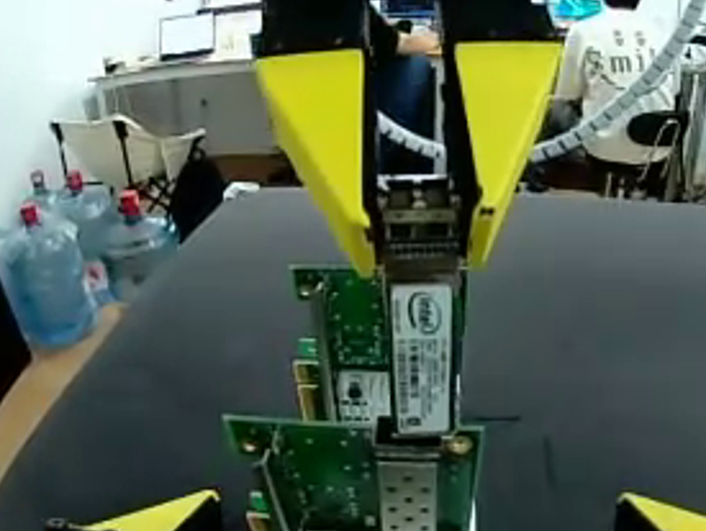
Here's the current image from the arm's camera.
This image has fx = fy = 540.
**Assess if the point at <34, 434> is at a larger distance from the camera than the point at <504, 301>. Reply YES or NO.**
NO

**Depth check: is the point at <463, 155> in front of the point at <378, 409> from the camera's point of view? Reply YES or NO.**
YES

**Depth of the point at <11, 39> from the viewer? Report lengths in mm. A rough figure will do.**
1812

